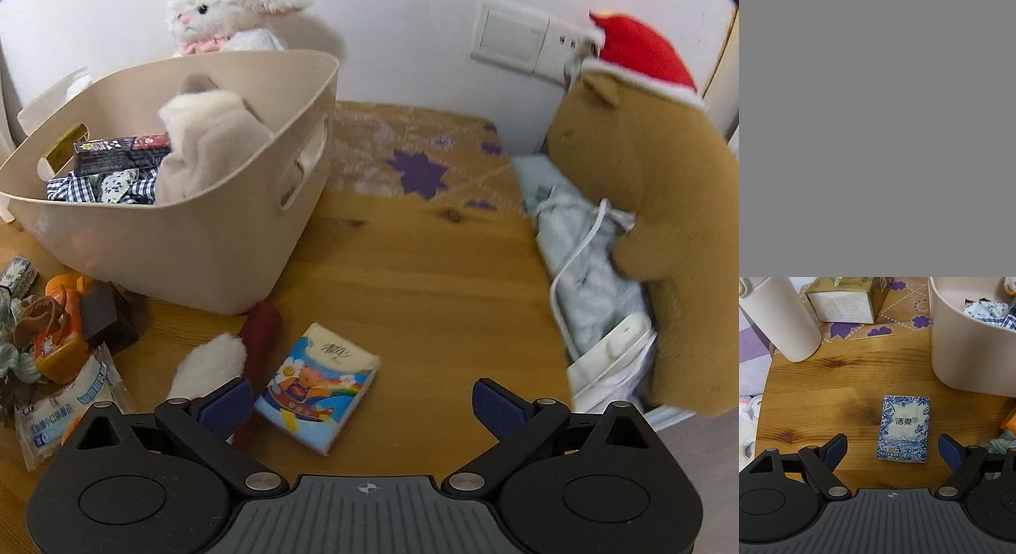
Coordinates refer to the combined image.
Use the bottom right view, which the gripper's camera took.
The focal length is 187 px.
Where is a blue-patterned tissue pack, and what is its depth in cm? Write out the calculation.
Position in the image: (904, 428)
Edges: (901, 461), (905, 395)
Apparent size = √((905 - 901)² + (461 - 395)²) = 66 px
Actual size ≈ 6.4 cm
Distance = focal length × actual size / apparent size = 187 × 6.4 / 66 = 18.1 cm
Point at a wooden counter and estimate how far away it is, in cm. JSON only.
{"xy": [843, 378], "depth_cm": 22.6}
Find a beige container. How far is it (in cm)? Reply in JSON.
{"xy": [974, 353], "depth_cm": 12.4}
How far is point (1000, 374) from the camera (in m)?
0.140
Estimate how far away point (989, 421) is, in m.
0.187
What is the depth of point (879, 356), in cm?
23.4
